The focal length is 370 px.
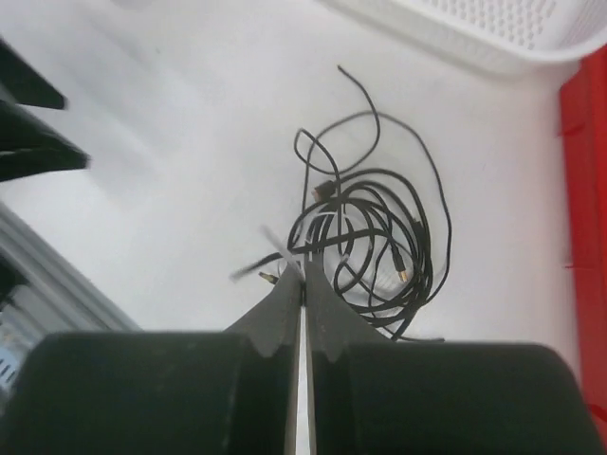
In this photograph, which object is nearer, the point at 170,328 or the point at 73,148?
the point at 73,148

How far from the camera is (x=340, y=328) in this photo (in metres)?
0.083

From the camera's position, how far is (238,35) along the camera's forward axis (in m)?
0.449

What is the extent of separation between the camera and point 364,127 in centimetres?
42.9

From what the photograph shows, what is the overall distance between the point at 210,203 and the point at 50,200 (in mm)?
202

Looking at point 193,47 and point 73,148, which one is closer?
point 73,148

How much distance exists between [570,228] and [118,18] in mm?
592

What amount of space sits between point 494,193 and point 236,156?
0.978 ft

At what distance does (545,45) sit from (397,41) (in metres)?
0.165

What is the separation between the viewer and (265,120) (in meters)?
0.438

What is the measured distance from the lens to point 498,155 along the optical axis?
0.415 m

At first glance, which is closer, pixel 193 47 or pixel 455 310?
pixel 455 310

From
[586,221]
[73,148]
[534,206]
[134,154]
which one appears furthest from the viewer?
[134,154]

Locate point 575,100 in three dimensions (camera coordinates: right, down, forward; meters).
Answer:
(0.276, -0.135, 0.373)

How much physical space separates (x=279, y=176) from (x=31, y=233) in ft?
1.030

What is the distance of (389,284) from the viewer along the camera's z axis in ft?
1.361

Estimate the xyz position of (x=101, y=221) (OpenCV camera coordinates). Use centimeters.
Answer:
(-24.5, -1.3, 44.5)

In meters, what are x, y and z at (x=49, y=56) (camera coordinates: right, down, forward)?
(-0.324, -0.224, 0.465)

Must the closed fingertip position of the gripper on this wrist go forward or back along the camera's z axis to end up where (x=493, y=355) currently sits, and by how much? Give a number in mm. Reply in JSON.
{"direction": "back", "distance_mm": 116}

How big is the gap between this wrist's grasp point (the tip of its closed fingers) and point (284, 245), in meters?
0.277

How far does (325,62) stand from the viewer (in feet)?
1.438

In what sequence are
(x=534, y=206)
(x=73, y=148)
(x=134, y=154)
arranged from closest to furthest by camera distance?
(x=73, y=148) < (x=534, y=206) < (x=134, y=154)

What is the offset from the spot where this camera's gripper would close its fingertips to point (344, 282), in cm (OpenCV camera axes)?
(4.7, 4.0, 26.9)

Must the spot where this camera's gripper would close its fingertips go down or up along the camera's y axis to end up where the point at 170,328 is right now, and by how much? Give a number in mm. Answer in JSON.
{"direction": "down", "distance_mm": 95}

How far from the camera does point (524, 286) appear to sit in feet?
1.323

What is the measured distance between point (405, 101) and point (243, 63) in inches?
7.85

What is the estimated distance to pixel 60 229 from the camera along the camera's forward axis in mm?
448
